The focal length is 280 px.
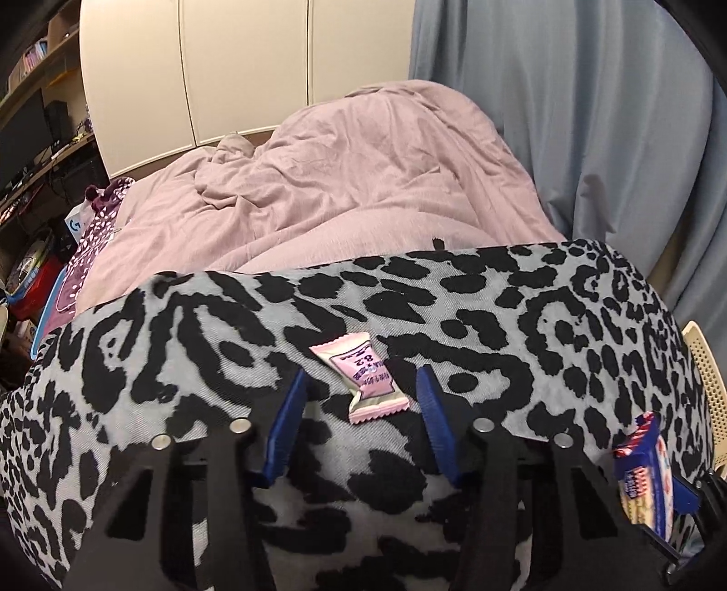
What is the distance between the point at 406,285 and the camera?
17.6cm

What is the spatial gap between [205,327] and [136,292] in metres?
0.074

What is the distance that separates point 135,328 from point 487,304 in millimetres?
234

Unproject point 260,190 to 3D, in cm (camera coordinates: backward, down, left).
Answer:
(-48.9, -21.2, 19.9)

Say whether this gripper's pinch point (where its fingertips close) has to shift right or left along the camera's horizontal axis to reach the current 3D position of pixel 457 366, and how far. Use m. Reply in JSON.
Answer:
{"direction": "right", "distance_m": 0.052}

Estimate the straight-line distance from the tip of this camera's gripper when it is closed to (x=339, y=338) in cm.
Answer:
2.2

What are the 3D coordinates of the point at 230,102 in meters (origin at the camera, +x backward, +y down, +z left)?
(-0.728, -0.703, 0.472)

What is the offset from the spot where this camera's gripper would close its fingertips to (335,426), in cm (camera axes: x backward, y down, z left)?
(1.0, 2.4, 1.3)

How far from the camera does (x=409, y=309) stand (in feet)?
0.543

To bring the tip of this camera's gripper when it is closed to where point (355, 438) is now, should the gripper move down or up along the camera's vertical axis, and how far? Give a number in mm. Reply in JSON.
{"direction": "down", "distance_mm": 29}

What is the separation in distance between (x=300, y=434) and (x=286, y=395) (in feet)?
0.123

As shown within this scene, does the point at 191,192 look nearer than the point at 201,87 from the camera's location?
Yes

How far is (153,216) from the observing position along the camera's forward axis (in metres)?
0.459

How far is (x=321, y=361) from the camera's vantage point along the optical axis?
139 mm

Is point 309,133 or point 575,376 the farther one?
point 309,133

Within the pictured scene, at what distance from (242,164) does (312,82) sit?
1.559 ft

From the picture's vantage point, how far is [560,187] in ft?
1.643

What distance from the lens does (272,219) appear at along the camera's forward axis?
0.452 m

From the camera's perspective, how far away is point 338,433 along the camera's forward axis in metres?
0.119

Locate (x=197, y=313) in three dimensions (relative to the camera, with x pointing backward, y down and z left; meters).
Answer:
(-0.145, 0.008, 0.097)

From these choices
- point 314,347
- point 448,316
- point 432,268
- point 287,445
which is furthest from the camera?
point 432,268

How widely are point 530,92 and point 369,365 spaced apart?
0.774 m

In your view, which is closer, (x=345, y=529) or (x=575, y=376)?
(x=345, y=529)

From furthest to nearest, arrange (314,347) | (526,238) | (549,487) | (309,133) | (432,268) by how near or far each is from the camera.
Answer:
1. (309,133)
2. (526,238)
3. (432,268)
4. (314,347)
5. (549,487)

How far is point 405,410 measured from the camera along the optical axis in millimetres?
127

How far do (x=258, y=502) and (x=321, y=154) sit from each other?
0.643m

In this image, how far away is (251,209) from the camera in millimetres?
462
